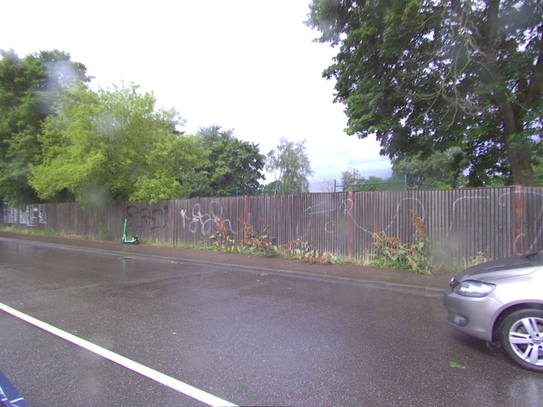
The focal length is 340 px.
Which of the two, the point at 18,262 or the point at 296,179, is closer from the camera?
the point at 18,262

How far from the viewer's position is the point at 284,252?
411 inches

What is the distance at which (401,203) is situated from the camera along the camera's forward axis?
9426 millimetres

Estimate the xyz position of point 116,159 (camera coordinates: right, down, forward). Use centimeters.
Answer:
(-898, -246, 1920)

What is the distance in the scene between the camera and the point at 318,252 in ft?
34.4

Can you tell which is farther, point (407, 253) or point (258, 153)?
point (258, 153)

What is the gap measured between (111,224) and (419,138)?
1589 centimetres

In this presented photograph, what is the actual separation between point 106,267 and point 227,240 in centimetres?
811

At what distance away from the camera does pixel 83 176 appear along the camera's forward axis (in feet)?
45.4

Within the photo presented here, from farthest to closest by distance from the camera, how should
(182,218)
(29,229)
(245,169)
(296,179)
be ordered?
(296,179), (245,169), (29,229), (182,218)

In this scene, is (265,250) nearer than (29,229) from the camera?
Yes

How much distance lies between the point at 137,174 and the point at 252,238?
8.65 m

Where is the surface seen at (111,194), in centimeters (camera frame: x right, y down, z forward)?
(-879, -46, 1818)

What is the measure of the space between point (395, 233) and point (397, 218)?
398 mm

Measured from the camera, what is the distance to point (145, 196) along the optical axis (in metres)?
14.9

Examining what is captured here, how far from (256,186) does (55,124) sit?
5058 centimetres

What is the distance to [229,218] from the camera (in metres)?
12.9

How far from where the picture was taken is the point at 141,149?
19.7 m

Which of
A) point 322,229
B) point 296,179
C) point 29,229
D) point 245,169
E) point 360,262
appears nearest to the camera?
point 360,262

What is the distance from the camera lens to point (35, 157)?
2096 cm

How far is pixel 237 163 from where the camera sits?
64.1m

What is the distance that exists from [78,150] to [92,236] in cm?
427

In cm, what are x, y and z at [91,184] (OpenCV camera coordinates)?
(-907, -94, 1667)
